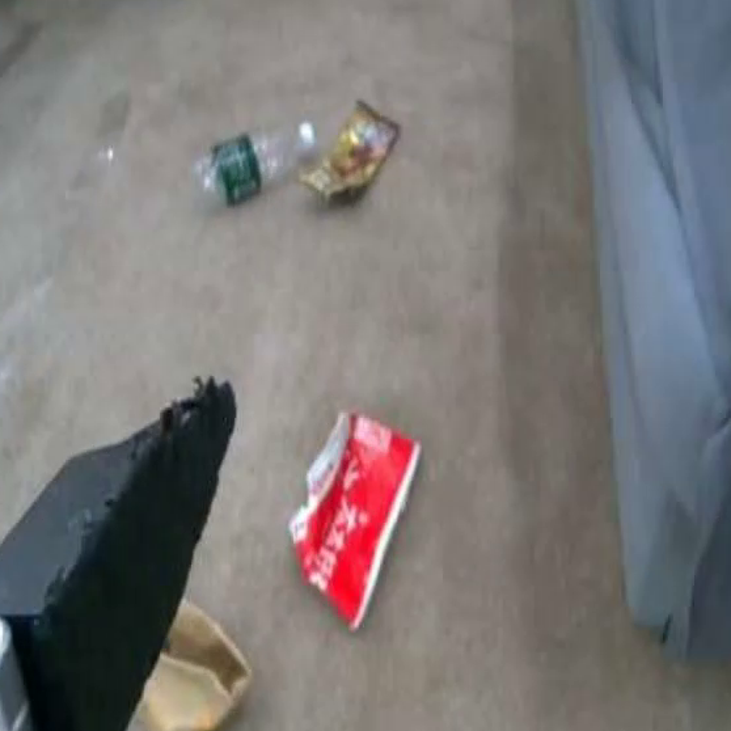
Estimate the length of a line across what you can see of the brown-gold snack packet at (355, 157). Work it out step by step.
Actual size: about 7.9 cm
Edge pixels: (336, 142), (375, 173)
Size in pixels = sqrt((375 - 336)^2 + (173 - 142)^2) = 50 px
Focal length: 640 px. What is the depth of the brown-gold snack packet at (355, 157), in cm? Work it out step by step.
Depth = focal length * actual size / size in pixels = 640 * 7.9 / 50 = 101.1 cm
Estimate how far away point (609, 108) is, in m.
0.509
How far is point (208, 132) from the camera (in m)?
1.046
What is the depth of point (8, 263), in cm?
88.8
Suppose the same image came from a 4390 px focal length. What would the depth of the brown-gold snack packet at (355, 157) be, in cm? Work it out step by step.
Depth = focal length * actual size / size in pixels = 4390 * 7.9 / 50 = 693.6 cm
